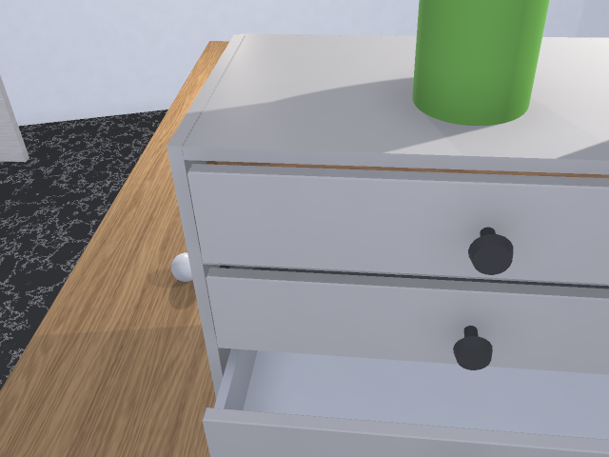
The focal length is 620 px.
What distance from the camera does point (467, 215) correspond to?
401 mm

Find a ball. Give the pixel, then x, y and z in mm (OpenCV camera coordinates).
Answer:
(182, 268), at (-165, 53, 844)

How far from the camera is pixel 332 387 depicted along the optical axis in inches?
23.05

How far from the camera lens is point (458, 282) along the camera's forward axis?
44.8 centimetres

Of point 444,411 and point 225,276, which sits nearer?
point 225,276

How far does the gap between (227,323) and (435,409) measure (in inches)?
8.30

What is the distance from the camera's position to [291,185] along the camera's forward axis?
15.92 inches

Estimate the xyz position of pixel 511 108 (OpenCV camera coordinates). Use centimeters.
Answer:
(13.9, -8.1, 41.6)

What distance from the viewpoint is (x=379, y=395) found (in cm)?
57.6

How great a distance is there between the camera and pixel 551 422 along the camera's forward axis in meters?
0.55

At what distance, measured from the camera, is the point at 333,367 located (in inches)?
23.77

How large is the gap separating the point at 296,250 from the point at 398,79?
0.525ft

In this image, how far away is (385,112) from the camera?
440 mm

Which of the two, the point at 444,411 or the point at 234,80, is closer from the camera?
the point at 234,80

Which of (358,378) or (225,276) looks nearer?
(225,276)

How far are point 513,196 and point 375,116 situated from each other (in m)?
0.11

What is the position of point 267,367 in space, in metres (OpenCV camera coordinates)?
(-0.036, 0.136, 0.607)

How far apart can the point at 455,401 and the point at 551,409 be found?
0.08 meters
